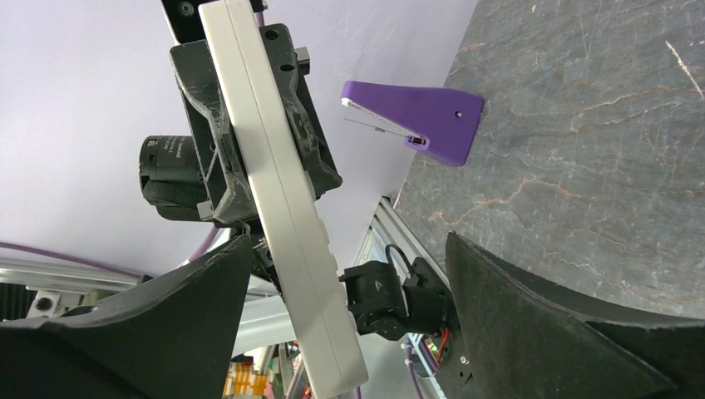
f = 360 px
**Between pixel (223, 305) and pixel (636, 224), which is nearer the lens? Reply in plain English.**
Should be pixel (223, 305).

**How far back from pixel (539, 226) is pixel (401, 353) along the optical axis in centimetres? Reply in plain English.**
Just about 18 centimeters.

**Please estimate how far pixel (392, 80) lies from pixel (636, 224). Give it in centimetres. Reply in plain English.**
My estimate is 47 centimeters.

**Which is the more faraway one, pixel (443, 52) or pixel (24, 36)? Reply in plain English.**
Pixel (443, 52) is further away.

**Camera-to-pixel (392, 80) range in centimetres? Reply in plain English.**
It's about 67 centimeters away.

